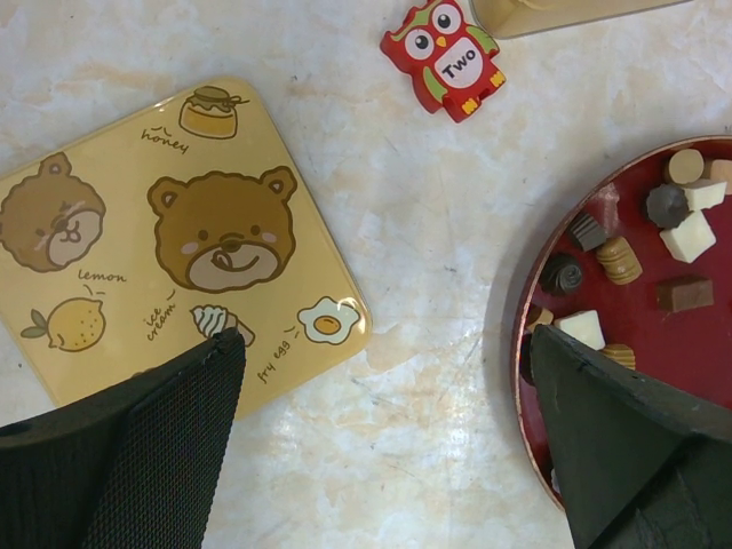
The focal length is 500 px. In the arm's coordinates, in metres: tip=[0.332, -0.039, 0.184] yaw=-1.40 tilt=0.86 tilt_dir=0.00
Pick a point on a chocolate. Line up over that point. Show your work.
Chocolate: at (684, 292)
Going straight down, the gripper lands at: (337, 299)
Offset right in the picture: about 0.239 m
Offset up in the picture: about 0.002 m
Picture right, in the arm's axes = (cos(yaw), sin(yaw)) = (cos(-1.40), sin(-1.40)) = (0.170, -0.985)
Picture up, in the arm's axes = (-sin(yaw), cos(yaw)) = (0.985, 0.170)
Move = offset right * picture right + offset up * picture up = 0.239 * (0.170, -0.985) + 0.002 * (0.985, 0.170) = (0.043, -0.235) m
New position = tip + move = (0.332, -0.039) + (0.043, -0.235) = (0.375, -0.274) m
Length of the move = sqrt(0.043^2 + (-0.235)^2) = 0.239 m
Lined up already (within 0.02 m)? 0.239 >= 0.02, so no
